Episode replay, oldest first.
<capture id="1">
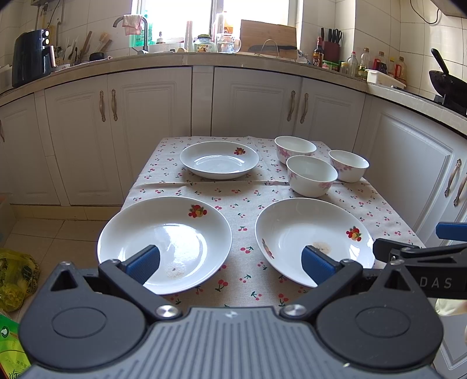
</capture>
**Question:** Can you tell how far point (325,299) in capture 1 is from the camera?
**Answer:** 6.3 cm

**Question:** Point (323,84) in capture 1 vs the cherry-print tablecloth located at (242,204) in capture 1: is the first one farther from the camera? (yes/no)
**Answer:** yes

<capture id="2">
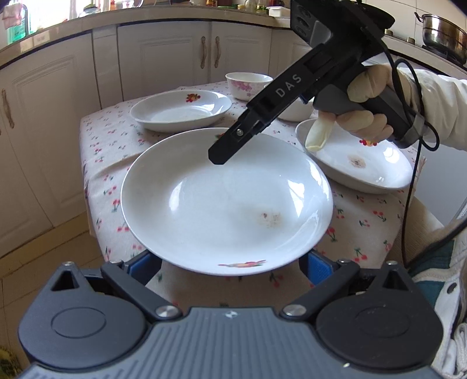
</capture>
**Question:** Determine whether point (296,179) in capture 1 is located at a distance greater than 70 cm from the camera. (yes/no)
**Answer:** no

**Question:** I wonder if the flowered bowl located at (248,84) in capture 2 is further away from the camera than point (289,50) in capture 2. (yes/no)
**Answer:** no

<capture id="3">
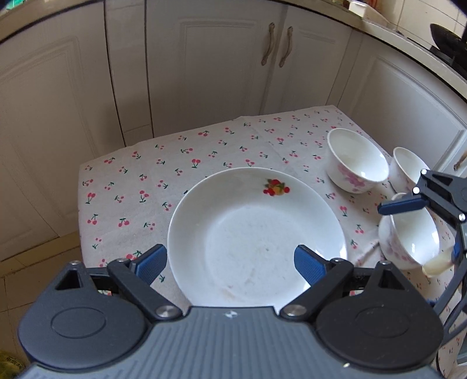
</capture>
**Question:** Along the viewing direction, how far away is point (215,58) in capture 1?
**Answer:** 69.2 cm

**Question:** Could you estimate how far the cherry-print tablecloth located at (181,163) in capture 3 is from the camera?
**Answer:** 28.5 cm

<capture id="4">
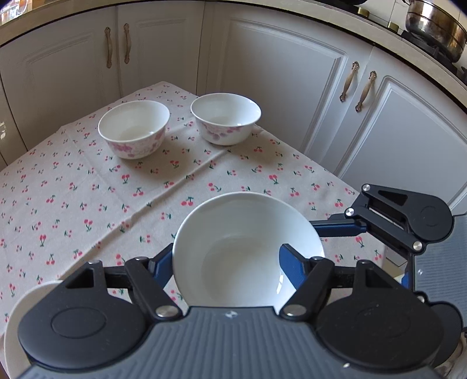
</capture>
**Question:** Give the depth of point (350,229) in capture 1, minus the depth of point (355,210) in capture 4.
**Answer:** 16.1 cm

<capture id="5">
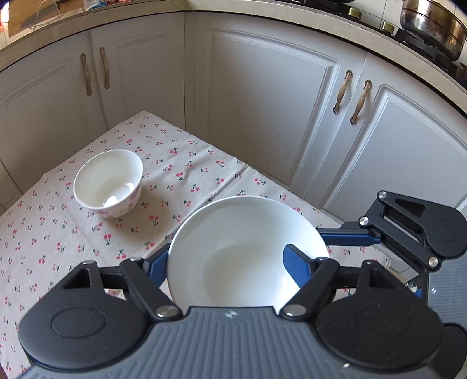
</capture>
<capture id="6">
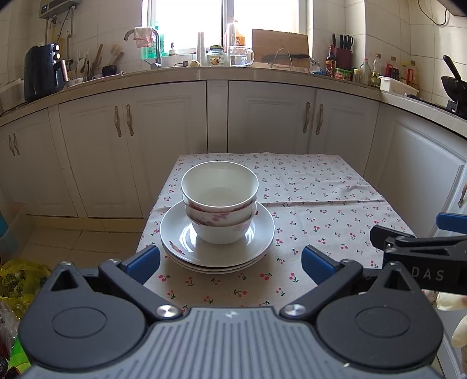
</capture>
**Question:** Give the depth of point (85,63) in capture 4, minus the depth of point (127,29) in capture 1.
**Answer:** -36.5 cm

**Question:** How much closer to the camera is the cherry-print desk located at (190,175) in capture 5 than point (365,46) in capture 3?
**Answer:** 21.0 cm

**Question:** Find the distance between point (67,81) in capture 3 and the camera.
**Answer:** 31.8 cm

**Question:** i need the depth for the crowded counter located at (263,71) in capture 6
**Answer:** 71.7 cm

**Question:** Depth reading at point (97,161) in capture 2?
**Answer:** 26.5 cm

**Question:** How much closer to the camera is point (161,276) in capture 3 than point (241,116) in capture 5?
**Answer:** 57.6 cm

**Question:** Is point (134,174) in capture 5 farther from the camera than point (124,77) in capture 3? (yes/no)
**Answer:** no

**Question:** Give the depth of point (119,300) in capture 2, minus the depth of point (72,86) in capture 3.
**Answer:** -27.5 cm

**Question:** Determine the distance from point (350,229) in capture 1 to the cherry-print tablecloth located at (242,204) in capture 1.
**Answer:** 19.0 cm

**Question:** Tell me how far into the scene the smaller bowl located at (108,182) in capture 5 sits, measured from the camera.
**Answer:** 30.8 cm

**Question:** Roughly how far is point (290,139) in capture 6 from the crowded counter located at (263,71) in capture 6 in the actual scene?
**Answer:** 33.0 cm

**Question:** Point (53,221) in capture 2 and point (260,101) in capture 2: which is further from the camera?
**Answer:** point (53,221) in capture 2

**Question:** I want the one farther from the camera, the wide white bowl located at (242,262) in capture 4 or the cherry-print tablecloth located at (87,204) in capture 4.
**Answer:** the cherry-print tablecloth

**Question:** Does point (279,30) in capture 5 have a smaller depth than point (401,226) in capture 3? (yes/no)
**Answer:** no

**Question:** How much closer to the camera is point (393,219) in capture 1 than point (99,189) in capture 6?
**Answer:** 63.1 cm

